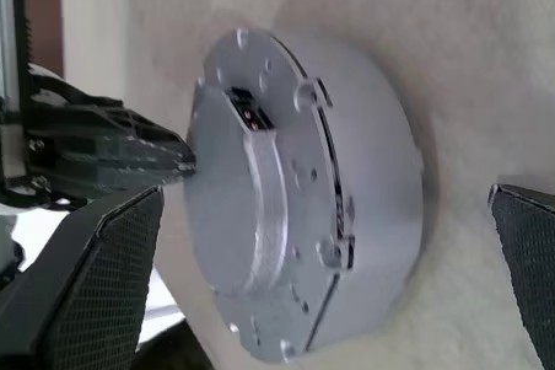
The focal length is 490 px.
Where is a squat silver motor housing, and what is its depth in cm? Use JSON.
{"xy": [305, 194], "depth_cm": 11.1}
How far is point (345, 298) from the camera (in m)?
0.111
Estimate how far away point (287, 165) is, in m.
0.116
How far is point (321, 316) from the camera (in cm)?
11.2
